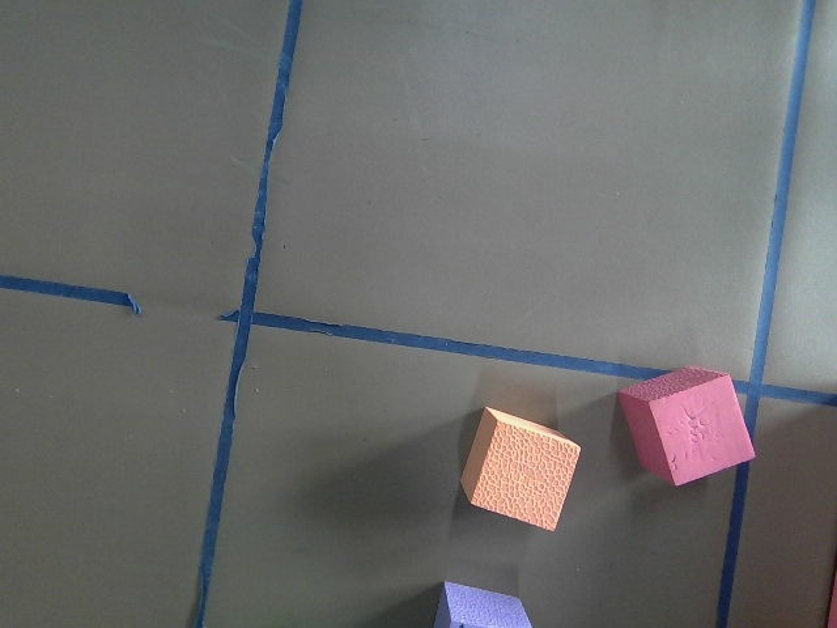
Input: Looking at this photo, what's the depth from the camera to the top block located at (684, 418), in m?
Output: 0.412 m
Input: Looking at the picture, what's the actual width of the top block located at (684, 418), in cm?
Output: 7.6 cm
